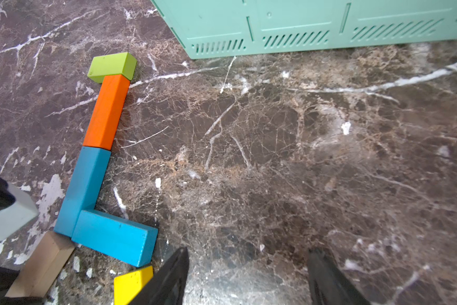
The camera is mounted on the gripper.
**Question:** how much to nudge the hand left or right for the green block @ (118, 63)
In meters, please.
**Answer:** 0.166 meters left

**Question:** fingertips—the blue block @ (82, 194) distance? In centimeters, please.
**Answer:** 20.3 centimeters

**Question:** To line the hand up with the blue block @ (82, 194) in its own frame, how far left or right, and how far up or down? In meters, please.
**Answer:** 0.179 meters left / 0.031 meters down

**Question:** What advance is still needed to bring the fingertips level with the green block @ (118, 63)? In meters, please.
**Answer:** 0.186 meters

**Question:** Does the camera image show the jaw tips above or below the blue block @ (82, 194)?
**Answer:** below

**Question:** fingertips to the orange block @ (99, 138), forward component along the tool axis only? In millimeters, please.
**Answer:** 126 millimeters

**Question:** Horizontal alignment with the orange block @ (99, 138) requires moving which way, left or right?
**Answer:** left

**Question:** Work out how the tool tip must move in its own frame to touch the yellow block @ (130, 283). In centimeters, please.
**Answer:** 10.2 centimeters left / 7.2 centimeters down / 2.8 centimeters forward

